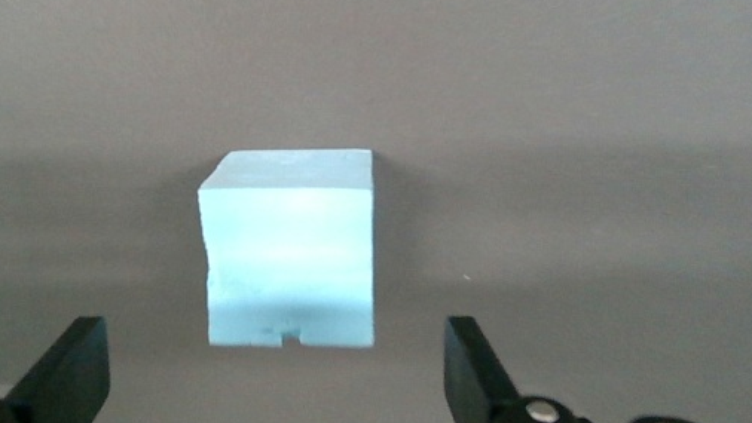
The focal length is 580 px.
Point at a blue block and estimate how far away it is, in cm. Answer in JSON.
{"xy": [284, 212], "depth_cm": 20.0}
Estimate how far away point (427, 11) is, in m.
0.241
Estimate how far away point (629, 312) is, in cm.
26.3
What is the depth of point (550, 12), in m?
0.239
